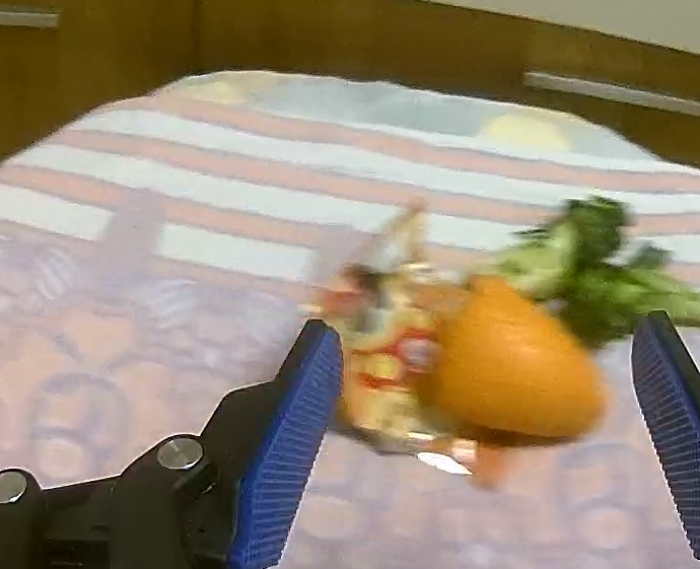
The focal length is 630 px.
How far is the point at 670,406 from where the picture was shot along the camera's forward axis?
9.3 centimetres

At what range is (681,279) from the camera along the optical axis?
0.936ft

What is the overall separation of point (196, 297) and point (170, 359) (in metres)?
0.031

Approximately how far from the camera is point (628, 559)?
200 mm

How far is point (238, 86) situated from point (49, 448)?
0.236 metres

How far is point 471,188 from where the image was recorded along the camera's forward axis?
0.316m

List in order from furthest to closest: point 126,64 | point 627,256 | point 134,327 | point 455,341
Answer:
point 126,64 > point 627,256 > point 134,327 > point 455,341

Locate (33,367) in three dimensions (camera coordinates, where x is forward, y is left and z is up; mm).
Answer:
(232, 130, -38)

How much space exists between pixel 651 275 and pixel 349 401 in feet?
0.495

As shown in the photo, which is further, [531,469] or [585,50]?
[585,50]

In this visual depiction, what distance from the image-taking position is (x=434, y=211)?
0.304 metres

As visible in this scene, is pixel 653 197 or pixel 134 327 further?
pixel 653 197

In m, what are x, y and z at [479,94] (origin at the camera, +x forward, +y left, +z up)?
(0.405, -0.087, 0.129)

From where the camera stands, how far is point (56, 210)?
0.923 ft

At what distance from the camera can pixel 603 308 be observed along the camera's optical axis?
0.253m

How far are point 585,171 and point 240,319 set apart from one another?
208mm

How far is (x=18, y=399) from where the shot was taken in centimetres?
22.2

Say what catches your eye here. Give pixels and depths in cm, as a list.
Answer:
- crumpled snack wrapper (385, 352): 23.8 cm
- orange peel (516, 367): 21.0 cm
- broccoli stalk (603, 276): 25.7 cm
